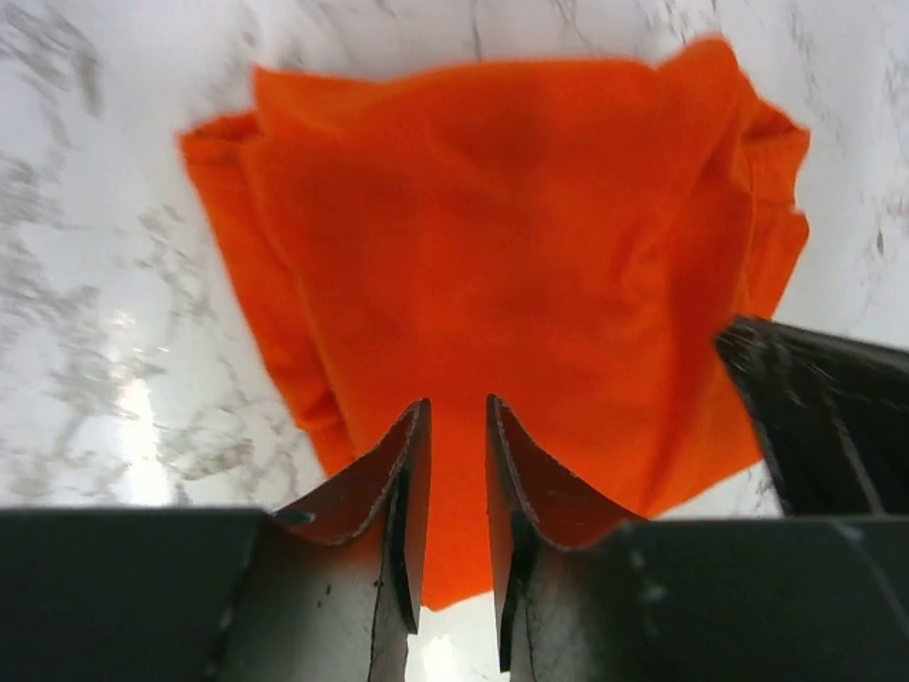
Along where the gripper points, the separation between its tips and the cloth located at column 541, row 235 is 8.0 centimeters.
To be in line with the cloth, the fingertips should slide 3.1 centimeters to the right.
